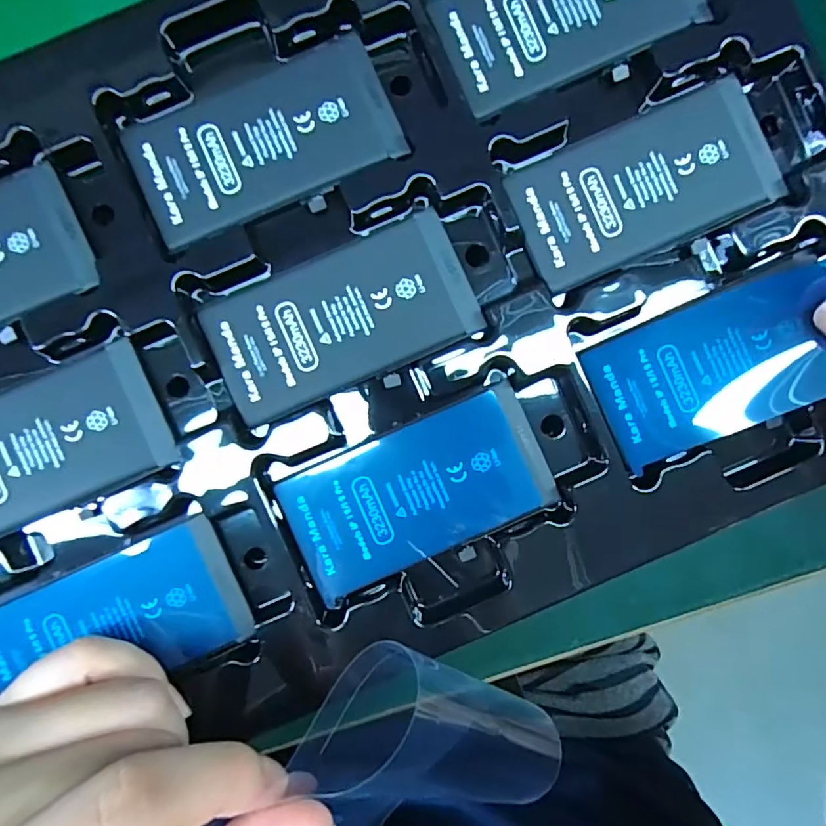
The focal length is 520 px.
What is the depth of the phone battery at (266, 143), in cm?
16.8
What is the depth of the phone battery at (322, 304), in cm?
16.9
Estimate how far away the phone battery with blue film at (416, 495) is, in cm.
17.0
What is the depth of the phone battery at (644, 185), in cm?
17.1
